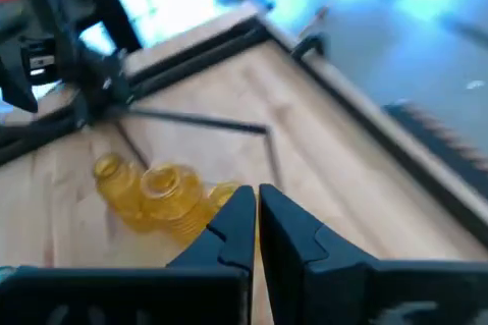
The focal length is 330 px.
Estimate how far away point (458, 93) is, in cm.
154.4
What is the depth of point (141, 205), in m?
0.35
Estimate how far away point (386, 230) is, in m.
0.40
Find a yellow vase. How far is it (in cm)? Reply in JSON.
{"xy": [118, 172], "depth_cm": 36.4}
